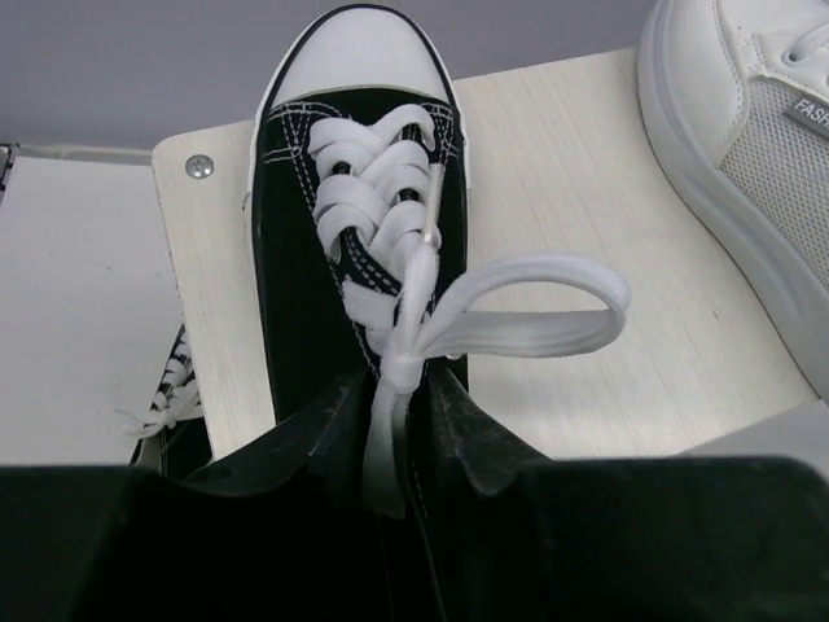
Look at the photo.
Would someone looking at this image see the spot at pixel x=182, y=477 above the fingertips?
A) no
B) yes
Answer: A
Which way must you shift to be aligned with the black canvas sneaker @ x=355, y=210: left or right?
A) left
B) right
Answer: A
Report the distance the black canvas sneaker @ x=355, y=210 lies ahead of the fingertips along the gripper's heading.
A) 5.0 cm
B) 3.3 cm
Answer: B
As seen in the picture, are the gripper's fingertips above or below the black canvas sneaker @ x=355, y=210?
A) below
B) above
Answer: A
